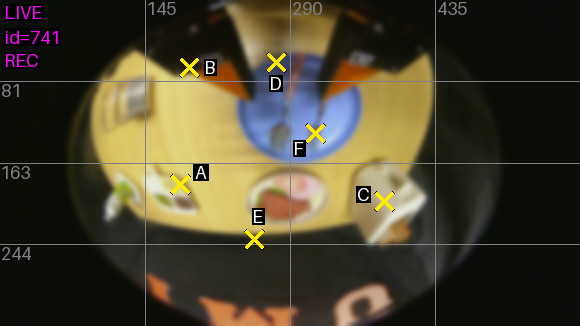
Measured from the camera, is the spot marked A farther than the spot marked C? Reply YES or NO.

YES

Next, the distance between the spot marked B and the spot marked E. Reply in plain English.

The 3D distance between the spot marked B and the spot marked E comes to 622 mm.

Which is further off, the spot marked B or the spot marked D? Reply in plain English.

Depth comparison of the spot marked B and the spot marked D: the farther is the spot marked D.

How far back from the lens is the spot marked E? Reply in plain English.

The distance between the lens and the spot marked E is 497 mm.

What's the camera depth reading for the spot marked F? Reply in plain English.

In camera coordinates, the spot marked F has a depth of 261 mm.

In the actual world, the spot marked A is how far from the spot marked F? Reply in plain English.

The actual distance between the spot marked A and the spot marked F is close to 334 mm.

